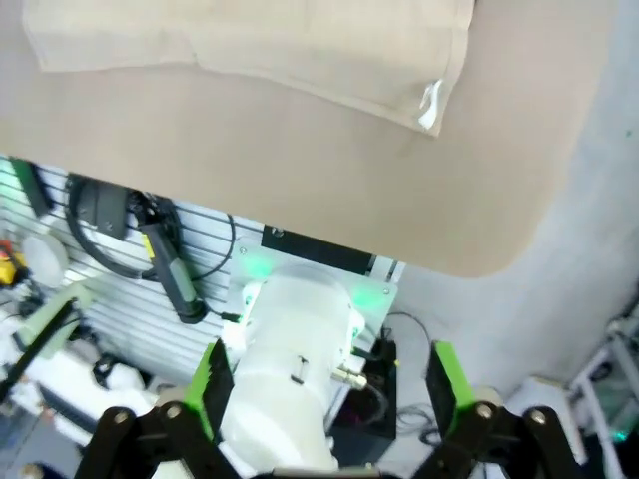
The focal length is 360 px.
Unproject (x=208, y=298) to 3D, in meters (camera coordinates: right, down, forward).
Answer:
(-0.193, 0.084, 0.577)

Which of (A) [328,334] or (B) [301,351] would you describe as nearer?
(B) [301,351]

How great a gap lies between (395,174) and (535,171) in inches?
4.68

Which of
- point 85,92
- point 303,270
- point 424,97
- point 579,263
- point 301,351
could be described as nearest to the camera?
point 424,97

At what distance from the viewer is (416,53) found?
0.215 meters

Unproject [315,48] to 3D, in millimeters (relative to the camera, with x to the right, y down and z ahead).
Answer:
(-7, -143, 233)

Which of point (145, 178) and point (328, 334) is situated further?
point (328, 334)

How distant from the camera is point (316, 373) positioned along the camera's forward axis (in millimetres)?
398

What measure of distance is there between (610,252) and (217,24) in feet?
5.134

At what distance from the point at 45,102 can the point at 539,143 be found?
1.576 feet

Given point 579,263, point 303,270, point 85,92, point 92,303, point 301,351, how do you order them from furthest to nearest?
point 579,263 → point 92,303 → point 303,270 → point 301,351 → point 85,92

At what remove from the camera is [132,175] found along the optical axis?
31.6 centimetres

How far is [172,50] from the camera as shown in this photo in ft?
0.823

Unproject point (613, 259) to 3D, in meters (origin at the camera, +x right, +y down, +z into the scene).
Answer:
(1.197, 0.049, 1.163)

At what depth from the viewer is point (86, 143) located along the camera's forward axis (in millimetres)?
305

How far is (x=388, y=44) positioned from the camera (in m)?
0.217

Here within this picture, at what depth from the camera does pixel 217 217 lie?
49.6cm

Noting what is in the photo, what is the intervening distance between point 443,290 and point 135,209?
117.7 cm

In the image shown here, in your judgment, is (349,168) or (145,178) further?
(145,178)

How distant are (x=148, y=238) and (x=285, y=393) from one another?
0.296m

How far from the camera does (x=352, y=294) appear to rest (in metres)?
0.507

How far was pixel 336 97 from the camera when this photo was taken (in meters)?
0.257

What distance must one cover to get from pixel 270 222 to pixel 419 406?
5.665 feet
